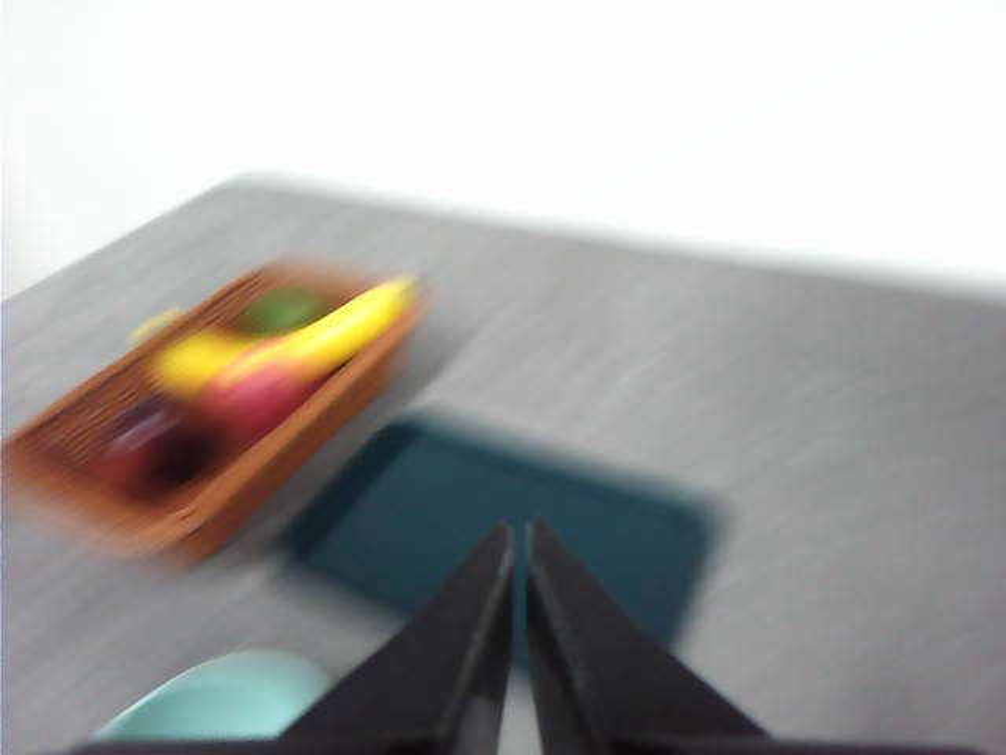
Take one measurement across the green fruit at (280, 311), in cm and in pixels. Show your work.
Actual span ≈ 7.9 cm
Opposite edges: (240, 327), (318, 296)
Span in pixels = √((318 − 240)² + (327 − 296)²) = 84 px
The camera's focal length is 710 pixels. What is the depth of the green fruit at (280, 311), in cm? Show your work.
Distance = focal length × actual span / span in pixels = 710 × 7.9 / 84 = 66.8 cm
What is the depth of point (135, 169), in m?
1.003
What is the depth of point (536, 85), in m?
0.743
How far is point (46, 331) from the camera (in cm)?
72.4
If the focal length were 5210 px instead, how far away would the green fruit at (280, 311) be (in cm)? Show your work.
Distance = focal length × actual span / span in pixels = 5210 × 7.9 / 84 = 490.0 cm
